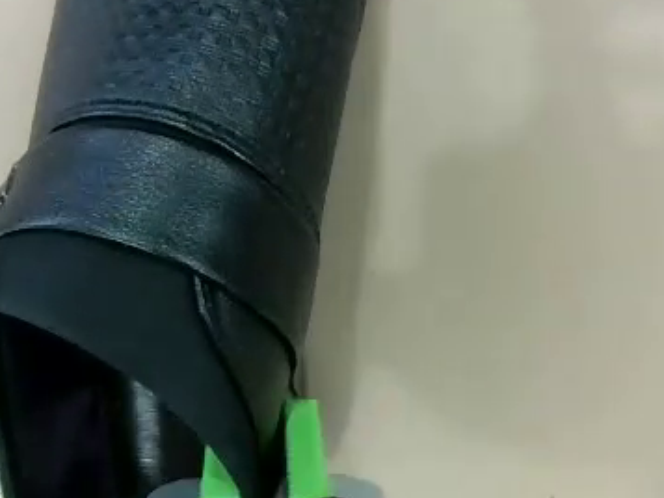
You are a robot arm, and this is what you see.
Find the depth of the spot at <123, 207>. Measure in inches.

I'd say 4.4 inches.

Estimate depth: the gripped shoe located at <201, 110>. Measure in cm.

Around 12.0 centimetres.

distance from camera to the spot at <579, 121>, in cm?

17.7 centimetres or so.

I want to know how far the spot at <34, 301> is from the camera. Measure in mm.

It's 106 millimetres away.

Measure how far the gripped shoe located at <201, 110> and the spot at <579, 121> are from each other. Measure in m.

approx 0.109 metres

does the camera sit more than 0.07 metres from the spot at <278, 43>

Yes.

